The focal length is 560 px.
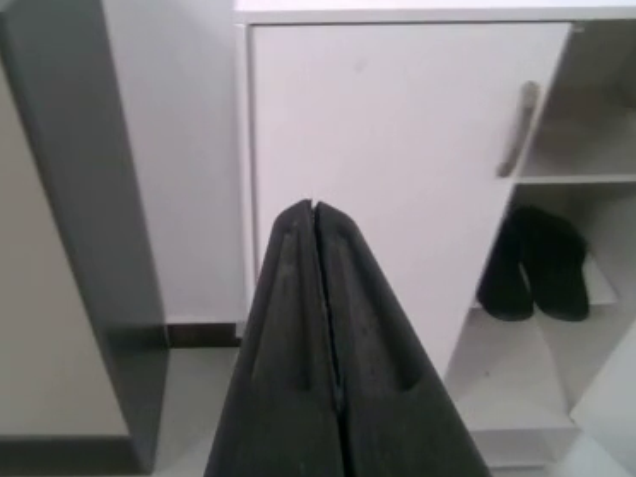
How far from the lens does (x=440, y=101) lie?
490mm

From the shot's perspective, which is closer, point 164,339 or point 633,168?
point 633,168

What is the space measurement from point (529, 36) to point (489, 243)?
22.5cm

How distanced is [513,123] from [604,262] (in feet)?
1.35

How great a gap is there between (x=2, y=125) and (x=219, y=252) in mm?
527

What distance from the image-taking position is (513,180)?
0.56m

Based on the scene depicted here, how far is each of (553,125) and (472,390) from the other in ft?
1.45

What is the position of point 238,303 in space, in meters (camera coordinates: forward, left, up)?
(1.055, 0.152, -0.124)

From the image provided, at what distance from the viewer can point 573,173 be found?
2.120 feet

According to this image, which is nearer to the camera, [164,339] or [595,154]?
[595,154]

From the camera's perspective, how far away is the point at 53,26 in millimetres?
512

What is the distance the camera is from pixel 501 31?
454 millimetres

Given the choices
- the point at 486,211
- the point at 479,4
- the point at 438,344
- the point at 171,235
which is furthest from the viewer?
the point at 171,235

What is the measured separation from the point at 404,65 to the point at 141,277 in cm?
57.4

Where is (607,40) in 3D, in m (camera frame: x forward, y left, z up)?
(0.758, -0.373, 0.256)

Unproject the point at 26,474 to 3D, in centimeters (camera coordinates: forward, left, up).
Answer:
(89.2, 48.9, -39.7)

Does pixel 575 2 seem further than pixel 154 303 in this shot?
No

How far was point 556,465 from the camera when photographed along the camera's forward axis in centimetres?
99.2

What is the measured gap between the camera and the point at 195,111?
0.79 m

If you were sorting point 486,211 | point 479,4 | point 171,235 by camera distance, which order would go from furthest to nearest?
point 171,235, point 486,211, point 479,4

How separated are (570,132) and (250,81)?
43.6cm

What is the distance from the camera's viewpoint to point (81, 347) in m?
0.68

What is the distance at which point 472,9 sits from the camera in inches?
17.20
